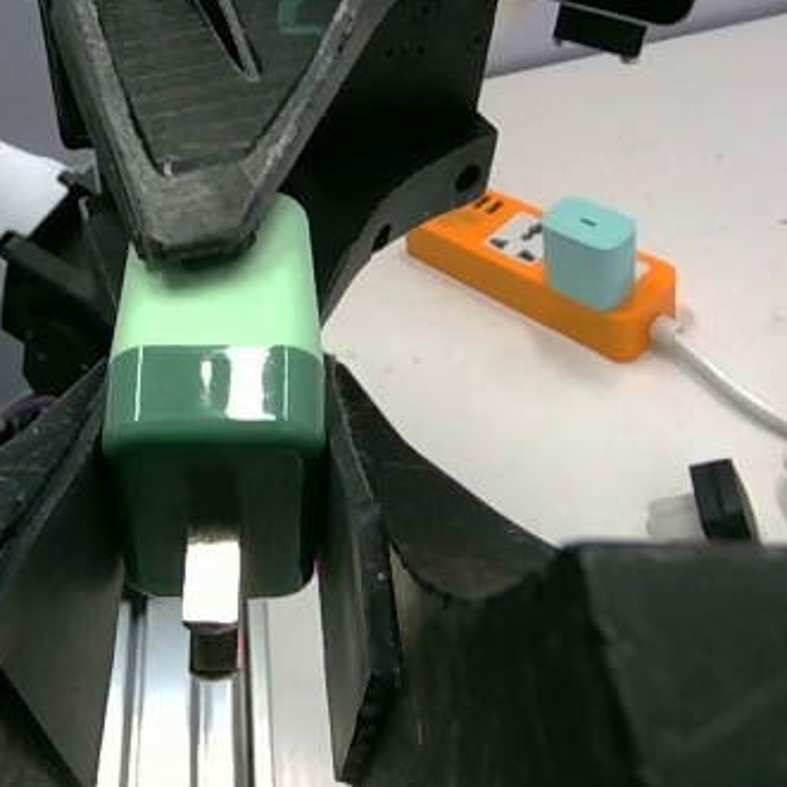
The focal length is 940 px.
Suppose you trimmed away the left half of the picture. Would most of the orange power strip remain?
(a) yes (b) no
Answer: (a) yes
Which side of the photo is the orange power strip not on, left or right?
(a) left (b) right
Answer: (a) left
